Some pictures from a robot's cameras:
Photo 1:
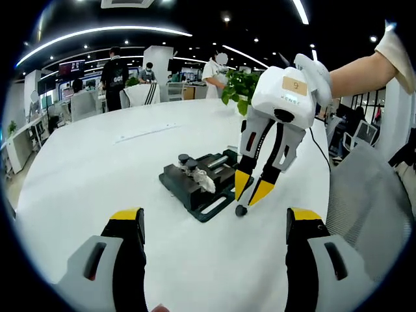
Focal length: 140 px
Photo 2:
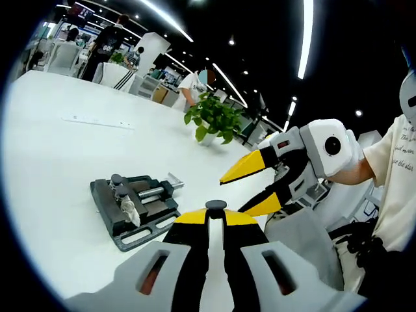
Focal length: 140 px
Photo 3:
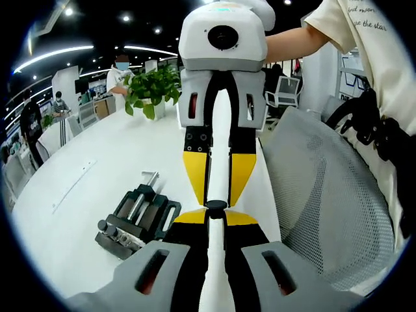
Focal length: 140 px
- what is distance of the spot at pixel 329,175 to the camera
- roughly 18.4 centimeters
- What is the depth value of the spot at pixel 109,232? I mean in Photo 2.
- roughly 13.1 centimeters
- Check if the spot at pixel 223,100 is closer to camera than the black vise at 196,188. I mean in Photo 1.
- nope
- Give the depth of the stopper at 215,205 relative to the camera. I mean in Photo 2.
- roughly 11.3 centimeters
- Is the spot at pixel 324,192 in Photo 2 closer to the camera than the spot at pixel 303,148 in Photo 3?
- nope
